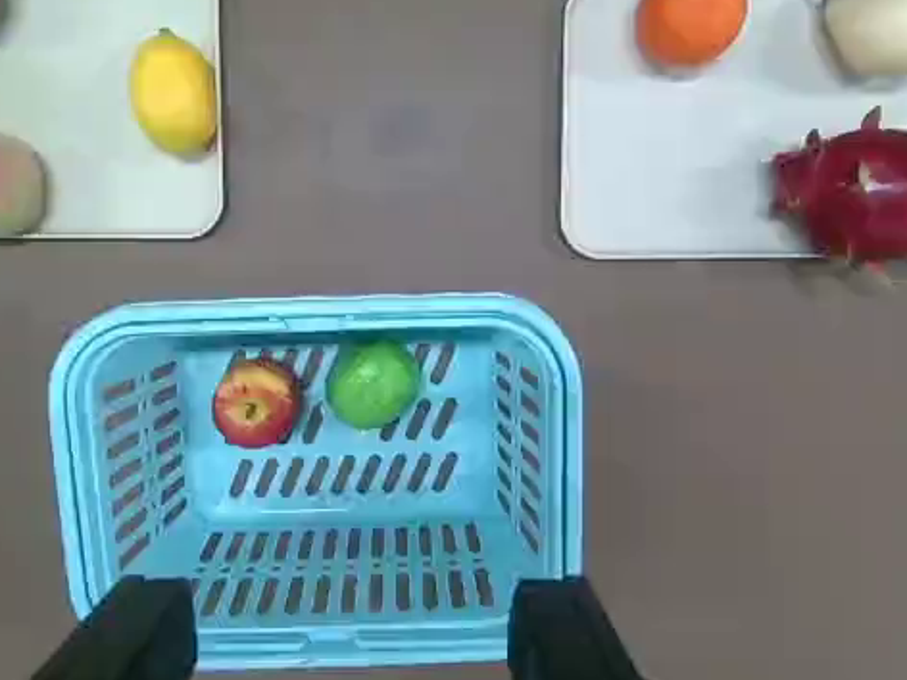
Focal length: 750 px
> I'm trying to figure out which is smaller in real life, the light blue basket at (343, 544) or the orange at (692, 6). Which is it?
the orange
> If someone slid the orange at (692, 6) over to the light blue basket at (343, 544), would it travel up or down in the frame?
down
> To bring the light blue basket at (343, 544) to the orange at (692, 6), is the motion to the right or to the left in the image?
right
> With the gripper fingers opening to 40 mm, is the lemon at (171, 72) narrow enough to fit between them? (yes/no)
no
